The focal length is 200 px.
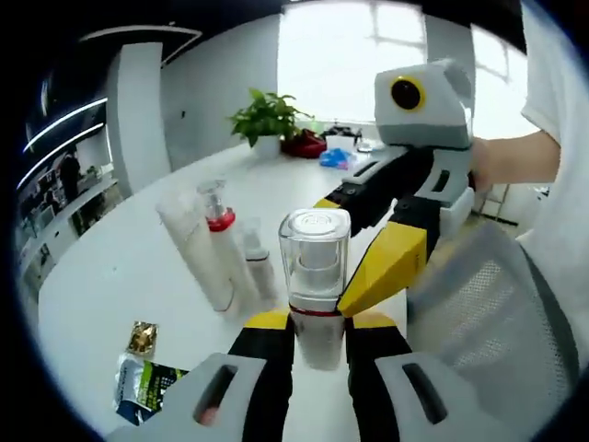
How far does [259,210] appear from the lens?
483 millimetres

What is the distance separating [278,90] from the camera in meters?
1.87

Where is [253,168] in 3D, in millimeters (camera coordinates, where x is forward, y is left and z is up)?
(813, 264, 262)

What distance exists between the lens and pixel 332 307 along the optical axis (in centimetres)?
7.8

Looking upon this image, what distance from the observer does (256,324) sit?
0.08 m

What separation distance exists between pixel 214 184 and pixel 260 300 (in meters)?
0.17

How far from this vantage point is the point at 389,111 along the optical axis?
121 millimetres

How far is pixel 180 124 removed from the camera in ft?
7.14

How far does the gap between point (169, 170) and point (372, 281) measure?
10.670 feet

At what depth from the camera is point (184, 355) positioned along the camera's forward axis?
6.66 inches

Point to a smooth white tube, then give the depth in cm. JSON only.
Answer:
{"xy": [196, 251], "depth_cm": 16.3}

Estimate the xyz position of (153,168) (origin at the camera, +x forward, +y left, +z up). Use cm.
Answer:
(189.2, 217.2, 79.9)

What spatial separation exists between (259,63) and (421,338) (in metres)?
2.71

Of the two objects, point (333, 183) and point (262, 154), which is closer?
point (333, 183)

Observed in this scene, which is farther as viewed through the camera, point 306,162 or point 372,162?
point 306,162

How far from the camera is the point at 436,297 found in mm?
217

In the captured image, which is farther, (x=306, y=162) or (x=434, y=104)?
(x=306, y=162)

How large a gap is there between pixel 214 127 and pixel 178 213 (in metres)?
2.79
